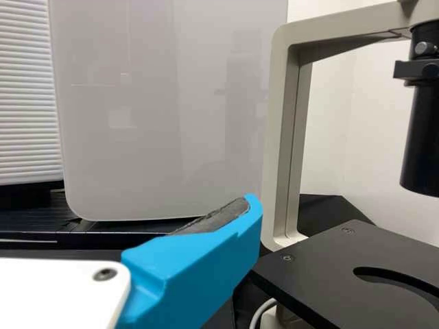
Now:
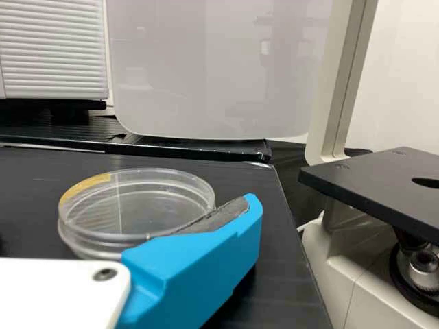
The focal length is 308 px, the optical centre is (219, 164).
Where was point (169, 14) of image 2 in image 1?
[119, 105]
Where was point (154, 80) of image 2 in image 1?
[108, 166]
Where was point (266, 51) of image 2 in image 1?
[217, 133]
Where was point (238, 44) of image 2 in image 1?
[189, 129]
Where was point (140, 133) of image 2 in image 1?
[93, 219]
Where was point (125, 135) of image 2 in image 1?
[81, 219]
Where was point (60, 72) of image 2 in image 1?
[16, 156]
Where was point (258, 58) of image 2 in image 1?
[209, 139]
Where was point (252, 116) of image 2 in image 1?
[209, 192]
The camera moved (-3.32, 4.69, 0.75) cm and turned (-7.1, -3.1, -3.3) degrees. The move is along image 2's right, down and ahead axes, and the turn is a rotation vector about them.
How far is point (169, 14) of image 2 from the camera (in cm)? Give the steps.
Match in image 1: (119, 105)
Lens distortion: small
Corrected for the turn = (119, 105) rotated by (7.1, 3.1, 3.3) degrees = (139, 60)
Parallax in y = 60 - 14 = 46 px
Pixels from centre = 60 - 164 = -104 px
Depth = (focal length * move down - pixels from centre * move ahead) / parallax = (308 * 4.69 - (-104) * 0.75) / 46 = (1444.52 - (-78)) / 46 = 1522.52 / 46 = 33.1 cm
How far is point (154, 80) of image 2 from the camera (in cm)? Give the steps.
Match in image 1: (108, 166)
Lens distortion: small
Corrected for the turn = (108, 166) rotated by (7.1, 3.1, 3.3) degrees = (127, 122)
Parallax in y = 122 - 80 = 42 px
Pixels from centre = 122 - 164 = -42 px
Depth = (focal length * move down - pixels from centre * move ahead) / parallax = (308 * 4.69 - (-42) * 0.75) / 42 = (1444.52 - (-31.5)) / 42 = 1476.02 / 42 = 35.1 cm
